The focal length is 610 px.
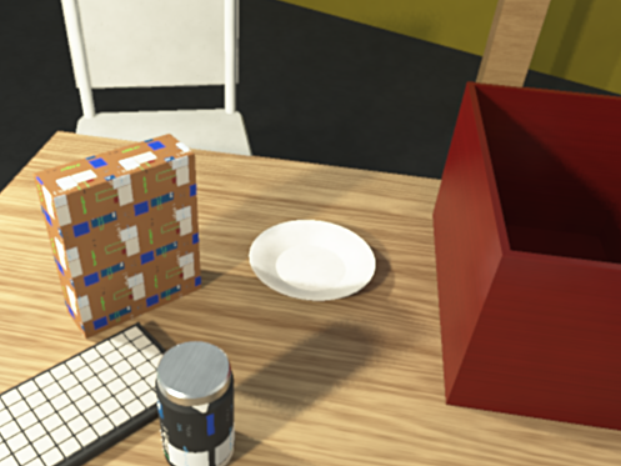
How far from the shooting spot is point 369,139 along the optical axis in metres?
2.628

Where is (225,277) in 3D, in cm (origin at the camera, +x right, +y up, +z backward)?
(-11.7, -6.2, -83.9)

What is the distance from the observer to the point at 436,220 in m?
0.951

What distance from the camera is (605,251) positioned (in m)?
0.949

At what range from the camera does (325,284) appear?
84.0 cm

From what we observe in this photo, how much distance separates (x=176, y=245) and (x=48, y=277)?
206mm

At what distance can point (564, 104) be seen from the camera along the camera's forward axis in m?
0.868

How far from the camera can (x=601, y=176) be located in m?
0.925

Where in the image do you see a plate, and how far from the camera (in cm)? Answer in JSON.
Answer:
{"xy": [311, 260], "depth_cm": 87.8}

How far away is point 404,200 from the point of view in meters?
1.028

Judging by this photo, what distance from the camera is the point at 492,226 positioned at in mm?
614

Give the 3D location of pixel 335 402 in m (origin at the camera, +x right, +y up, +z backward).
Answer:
(0.028, -0.192, -0.685)

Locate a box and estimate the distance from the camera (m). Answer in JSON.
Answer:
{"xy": [123, 230], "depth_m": 0.680}
